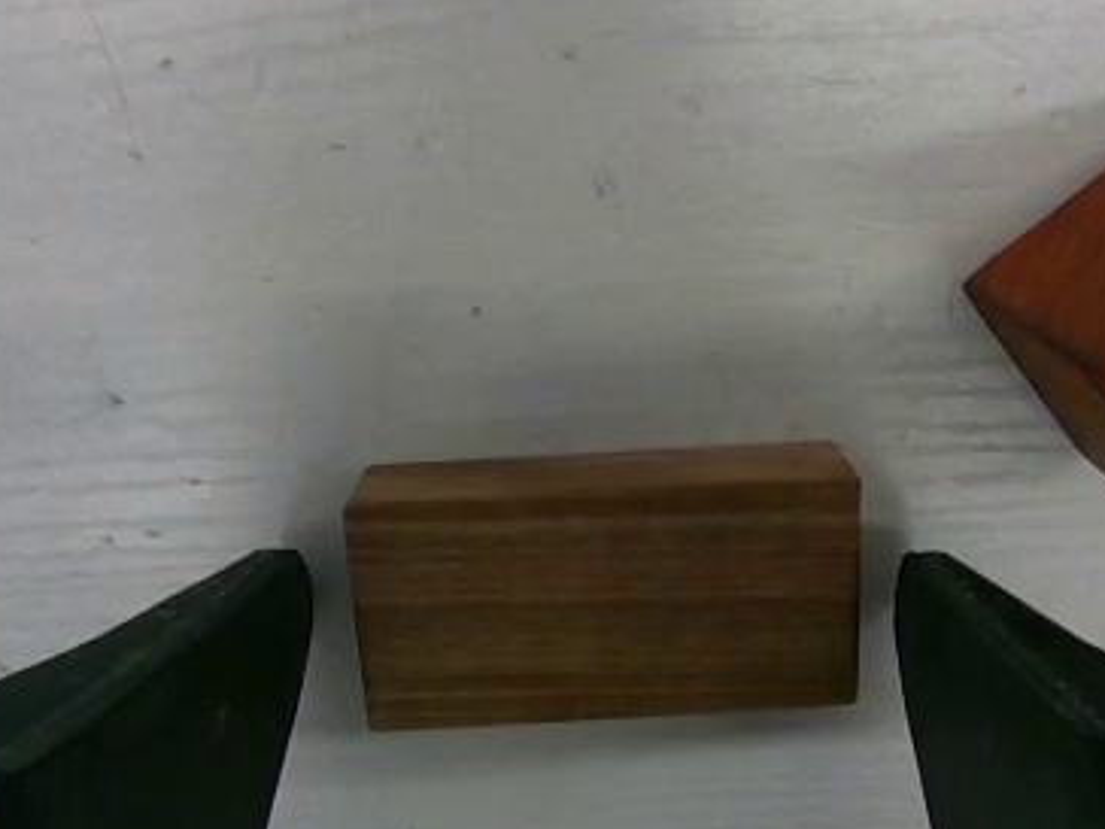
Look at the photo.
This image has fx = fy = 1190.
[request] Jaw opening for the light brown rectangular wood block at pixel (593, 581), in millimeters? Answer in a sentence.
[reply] To fit around the light brown rectangular wood block at pixel (593, 581), the fingers should spread 31mm.
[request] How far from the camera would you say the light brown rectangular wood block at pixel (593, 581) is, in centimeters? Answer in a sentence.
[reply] The depth of the light brown rectangular wood block at pixel (593, 581) is 13.9cm.
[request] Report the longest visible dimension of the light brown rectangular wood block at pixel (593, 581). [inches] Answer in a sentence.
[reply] Measured along its longest side, the light brown rectangular wood block at pixel (593, 581) is about 2.3in.
